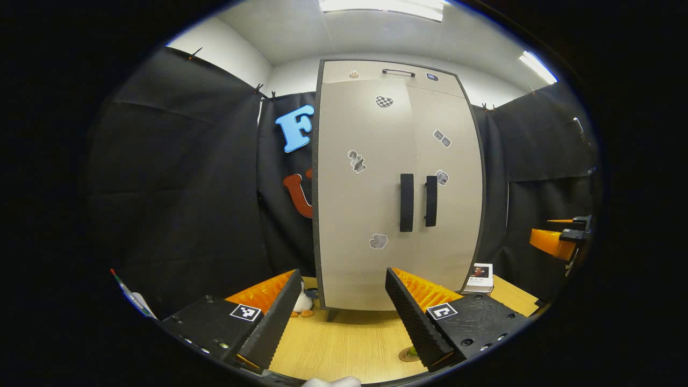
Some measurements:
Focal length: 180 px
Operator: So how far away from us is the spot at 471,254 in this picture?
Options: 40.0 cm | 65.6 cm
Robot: 40.0 cm
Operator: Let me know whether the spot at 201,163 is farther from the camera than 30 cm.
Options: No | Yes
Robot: Yes
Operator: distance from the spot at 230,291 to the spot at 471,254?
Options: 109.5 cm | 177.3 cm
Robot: 109.5 cm
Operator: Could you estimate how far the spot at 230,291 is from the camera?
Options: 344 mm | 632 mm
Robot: 632 mm
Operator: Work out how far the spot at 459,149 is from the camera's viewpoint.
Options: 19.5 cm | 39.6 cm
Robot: 39.6 cm
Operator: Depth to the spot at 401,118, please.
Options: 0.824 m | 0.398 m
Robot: 0.398 m
